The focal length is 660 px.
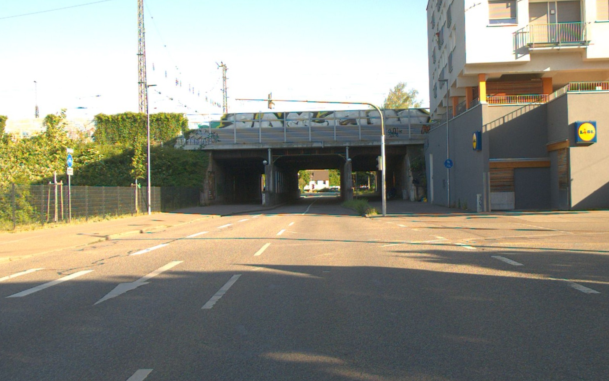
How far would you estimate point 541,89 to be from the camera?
36.2m

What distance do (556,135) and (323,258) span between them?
79.1 feet

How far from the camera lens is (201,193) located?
6198cm

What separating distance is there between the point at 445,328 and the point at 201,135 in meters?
61.7

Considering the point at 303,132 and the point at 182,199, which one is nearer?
the point at 182,199

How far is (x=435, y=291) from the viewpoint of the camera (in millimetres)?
9520

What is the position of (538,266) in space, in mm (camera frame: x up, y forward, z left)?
(-1326, 12039, -4313)

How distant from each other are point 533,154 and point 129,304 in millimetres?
30714

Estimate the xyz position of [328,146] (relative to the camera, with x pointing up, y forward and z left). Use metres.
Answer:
(4.17, 66.51, -2.44)

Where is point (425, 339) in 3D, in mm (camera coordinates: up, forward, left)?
(-1449, 6768, -1242)

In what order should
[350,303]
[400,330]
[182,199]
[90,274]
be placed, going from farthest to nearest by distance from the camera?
1. [182,199]
2. [90,274]
3. [350,303]
4. [400,330]

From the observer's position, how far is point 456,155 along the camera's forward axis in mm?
42683

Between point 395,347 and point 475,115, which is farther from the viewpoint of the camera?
point 475,115

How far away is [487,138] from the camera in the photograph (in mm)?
35218

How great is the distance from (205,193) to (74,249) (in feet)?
144

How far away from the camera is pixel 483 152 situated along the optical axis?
35248 millimetres

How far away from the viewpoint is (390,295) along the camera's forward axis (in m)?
9.22

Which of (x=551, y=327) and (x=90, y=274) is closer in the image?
(x=551, y=327)

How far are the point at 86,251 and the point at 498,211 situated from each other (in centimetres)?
2302

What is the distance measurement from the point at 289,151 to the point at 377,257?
55.0 meters

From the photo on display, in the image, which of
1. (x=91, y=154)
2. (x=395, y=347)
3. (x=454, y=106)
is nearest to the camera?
(x=395, y=347)

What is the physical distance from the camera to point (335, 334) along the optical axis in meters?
7.14

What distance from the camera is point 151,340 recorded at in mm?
6959
